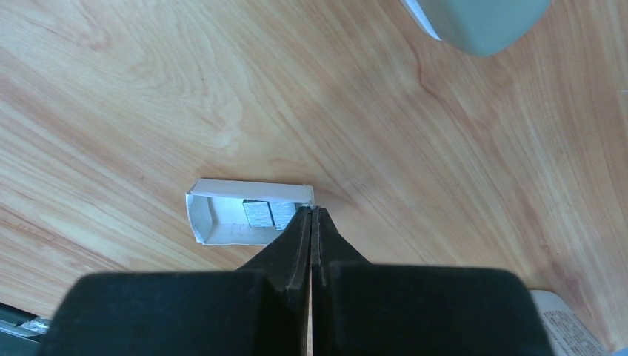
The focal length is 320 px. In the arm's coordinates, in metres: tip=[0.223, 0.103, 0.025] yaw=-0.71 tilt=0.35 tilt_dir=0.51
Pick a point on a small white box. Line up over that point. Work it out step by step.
Small white box: at (215, 196)
Going straight down, the gripper lands at: (295, 197)
Error right in the image ≈ -0.039 m
Error up in the image ≈ 0.004 m
Image right, in the arm's axes = (cos(yaw), sin(yaw)) = (cos(-0.71), sin(-0.71)) = (0.758, -0.652)
Image up, in the arm's axes = (-sin(yaw), cos(yaw)) = (0.652, 0.758)
Move = error right * image right + error up * image up = -0.039 * (0.758, -0.652) + 0.004 * (0.652, 0.758) = (-0.027, 0.028) m
Target = tip + move = (0.223, 0.103) + (-0.027, 0.028) = (0.196, 0.131) m
Length of the move = sqrt((-0.027)^2 + 0.028^2) = 0.039 m
Lined up to begin with (within 0.02 m)? 0.039 >= 0.02, so no
